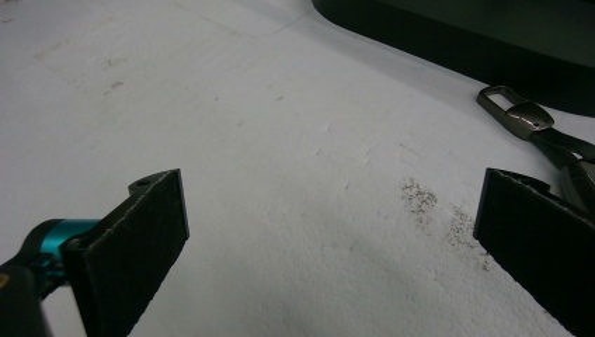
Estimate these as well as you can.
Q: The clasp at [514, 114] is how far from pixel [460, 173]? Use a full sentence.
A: The straight-line distance between pixel [460, 173] and the clasp at [514, 114] is 51 millimeters.
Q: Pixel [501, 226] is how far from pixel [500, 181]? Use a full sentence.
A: The straight-line distance between pixel [500, 181] and pixel [501, 226] is 12 millimeters.
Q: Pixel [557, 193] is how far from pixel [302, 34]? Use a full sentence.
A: The straight-line distance between pixel [302, 34] and pixel [557, 193] is 198 millimeters.
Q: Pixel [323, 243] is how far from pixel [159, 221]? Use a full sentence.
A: The straight-line distance between pixel [159, 221] and pixel [323, 243] is 83 millimeters.
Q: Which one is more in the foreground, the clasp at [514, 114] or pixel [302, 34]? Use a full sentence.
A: In the depth comparison of the clasp at [514, 114] and pixel [302, 34], the closer one is the clasp at [514, 114].
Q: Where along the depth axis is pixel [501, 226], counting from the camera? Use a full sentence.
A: Measured from the camera, pixel [501, 226] is 82 millimeters away.
